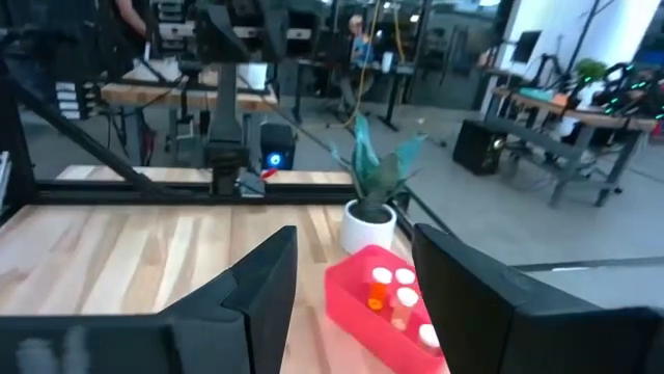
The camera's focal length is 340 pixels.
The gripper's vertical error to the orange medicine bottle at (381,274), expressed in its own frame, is 232 millimetres down.
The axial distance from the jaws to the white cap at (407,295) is 277 millimetres.
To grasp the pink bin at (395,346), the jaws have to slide right.
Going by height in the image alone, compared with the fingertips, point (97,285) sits lower.
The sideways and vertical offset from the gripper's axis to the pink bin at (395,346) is 67 millimetres to the right and 265 millimetres down.
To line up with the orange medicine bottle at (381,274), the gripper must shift right.
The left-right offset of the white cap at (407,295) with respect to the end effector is 91 millimetres to the right.
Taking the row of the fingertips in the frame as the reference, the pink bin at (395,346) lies below it.
